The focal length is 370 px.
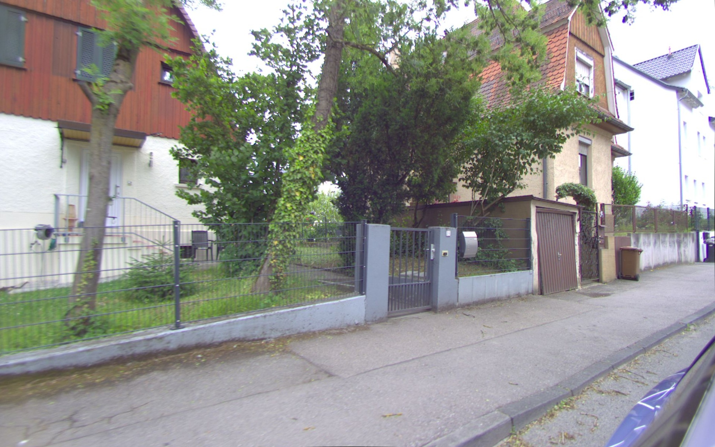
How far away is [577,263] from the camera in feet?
30.1

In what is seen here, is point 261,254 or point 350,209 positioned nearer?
point 261,254

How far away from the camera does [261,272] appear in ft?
17.0

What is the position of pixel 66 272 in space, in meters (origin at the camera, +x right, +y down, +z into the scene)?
(-6.55, 1.18, 8.47)

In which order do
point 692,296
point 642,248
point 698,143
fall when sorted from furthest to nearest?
point 698,143 → point 642,248 → point 692,296

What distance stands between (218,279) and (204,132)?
3.84m

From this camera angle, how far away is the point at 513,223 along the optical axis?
8.20 meters

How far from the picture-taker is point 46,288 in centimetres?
711

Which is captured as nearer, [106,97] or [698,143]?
[106,97]

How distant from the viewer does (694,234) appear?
15767 millimetres

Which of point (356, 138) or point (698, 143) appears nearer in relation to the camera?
point (356, 138)

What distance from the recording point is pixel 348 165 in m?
9.23

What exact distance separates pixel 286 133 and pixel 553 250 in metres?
6.50

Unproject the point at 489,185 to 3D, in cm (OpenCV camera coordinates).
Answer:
(313, -74, 847)

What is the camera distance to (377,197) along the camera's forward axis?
8.23 m

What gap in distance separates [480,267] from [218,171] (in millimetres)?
5810

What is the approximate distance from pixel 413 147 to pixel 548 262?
400 centimetres

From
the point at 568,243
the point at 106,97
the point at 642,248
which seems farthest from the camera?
the point at 642,248

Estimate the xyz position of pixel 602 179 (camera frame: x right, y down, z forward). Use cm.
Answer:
(905, -137, 1339)

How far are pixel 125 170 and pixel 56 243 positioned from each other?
2.65m

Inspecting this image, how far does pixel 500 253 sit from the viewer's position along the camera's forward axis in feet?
27.6

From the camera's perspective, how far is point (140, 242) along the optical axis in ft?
30.4

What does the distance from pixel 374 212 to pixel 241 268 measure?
3133 mm
